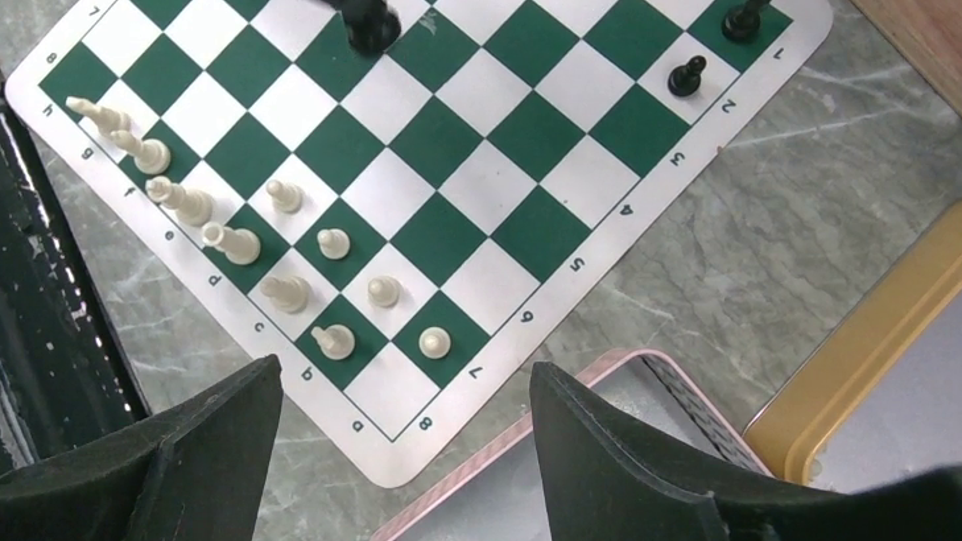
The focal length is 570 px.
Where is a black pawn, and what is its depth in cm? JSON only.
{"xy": [684, 81], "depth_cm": 28.6}
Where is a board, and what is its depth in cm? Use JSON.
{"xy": [494, 151], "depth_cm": 30.1}
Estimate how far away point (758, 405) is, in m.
0.276
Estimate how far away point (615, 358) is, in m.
0.252
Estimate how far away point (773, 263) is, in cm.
28.1
